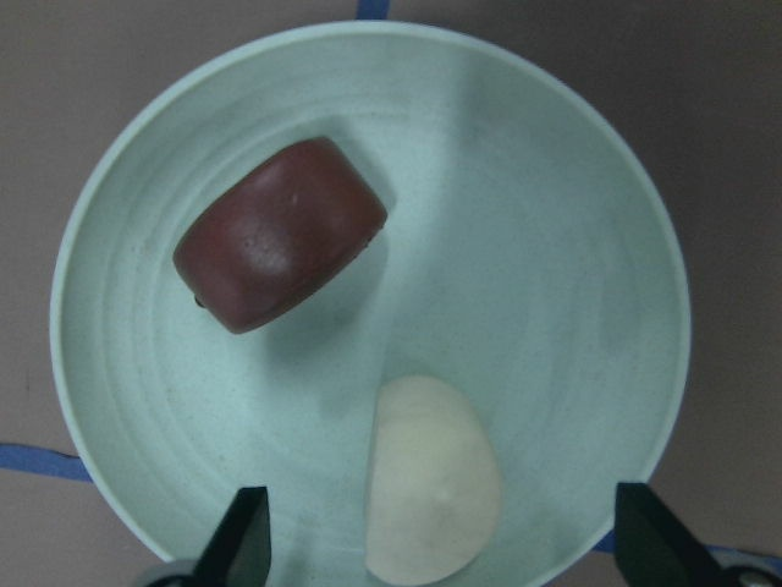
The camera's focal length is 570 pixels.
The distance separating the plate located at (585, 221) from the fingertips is 10.0 cm.
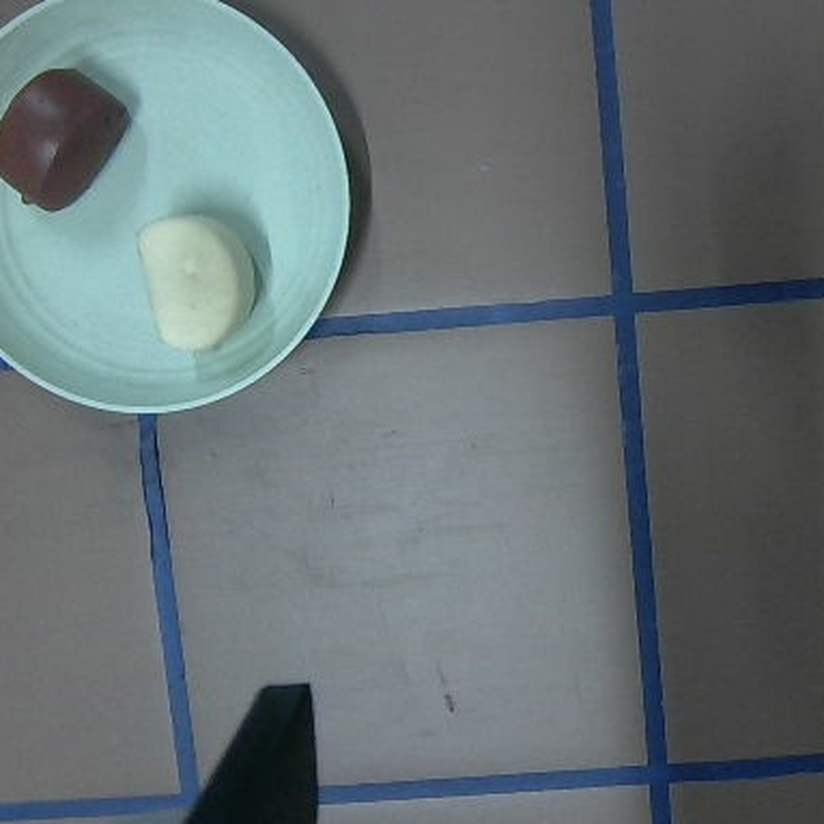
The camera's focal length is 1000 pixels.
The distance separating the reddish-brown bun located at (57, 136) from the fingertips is 39.6 cm.
